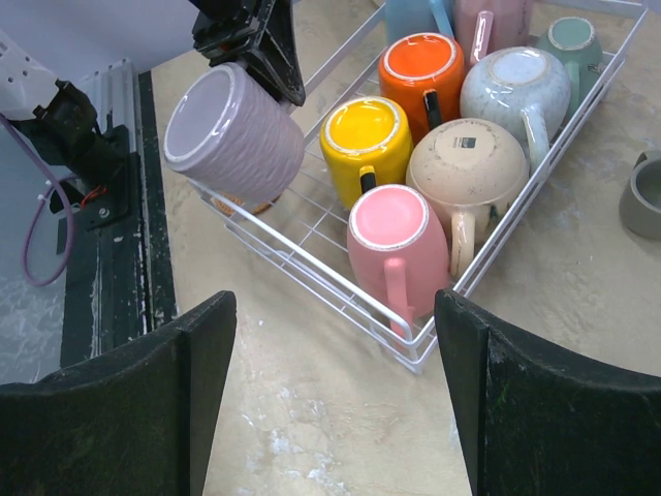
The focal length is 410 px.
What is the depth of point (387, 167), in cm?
36.0
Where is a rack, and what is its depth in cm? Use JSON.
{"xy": [304, 252], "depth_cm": 31.0}
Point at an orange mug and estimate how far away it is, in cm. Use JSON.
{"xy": [423, 64], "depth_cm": 38.8}
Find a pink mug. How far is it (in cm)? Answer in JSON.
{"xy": [396, 237], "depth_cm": 28.4}
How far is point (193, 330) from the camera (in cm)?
10.6
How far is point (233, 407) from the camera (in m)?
0.408
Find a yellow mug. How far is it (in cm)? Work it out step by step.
Location: (366, 133)
Edge pixels: (327, 163), (411, 132)
Size in pixels = sqrt((411 - 327)^2 + (163 - 132)^2) = 90 px
True size: about 8.0 cm
Distance = focal length * true size / size in pixels = 410 * 8.0 / 90 = 36.4 cm
